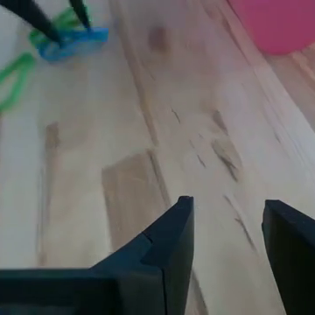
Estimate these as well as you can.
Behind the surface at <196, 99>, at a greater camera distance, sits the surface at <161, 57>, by thirty-six millimetres.
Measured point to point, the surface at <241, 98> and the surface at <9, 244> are one hundred seventy-nine millimetres apart.
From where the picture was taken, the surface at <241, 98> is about one hundred seventy-nine millimetres away.
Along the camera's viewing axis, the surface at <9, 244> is two hundred two millimetres out.
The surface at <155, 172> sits one hundred eighty millimetres from the camera.
